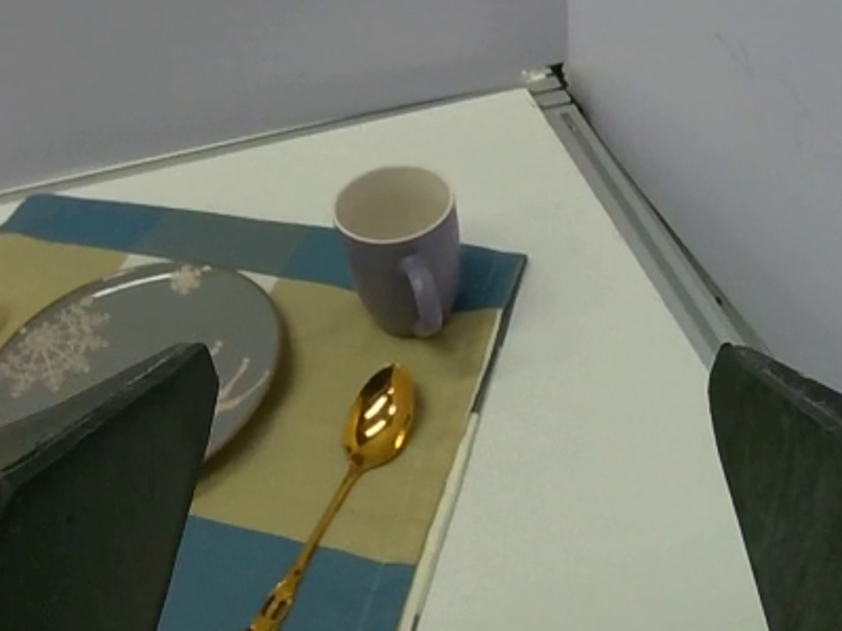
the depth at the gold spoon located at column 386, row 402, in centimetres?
~51.4 centimetres

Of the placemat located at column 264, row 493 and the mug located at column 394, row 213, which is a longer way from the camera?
The mug

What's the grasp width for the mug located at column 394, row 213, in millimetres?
~72 millimetres

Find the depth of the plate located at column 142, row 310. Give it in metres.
~0.620 metres

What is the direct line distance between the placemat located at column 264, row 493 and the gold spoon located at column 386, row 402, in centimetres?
~9.0 centimetres

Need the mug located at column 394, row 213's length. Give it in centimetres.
~11.7 centimetres

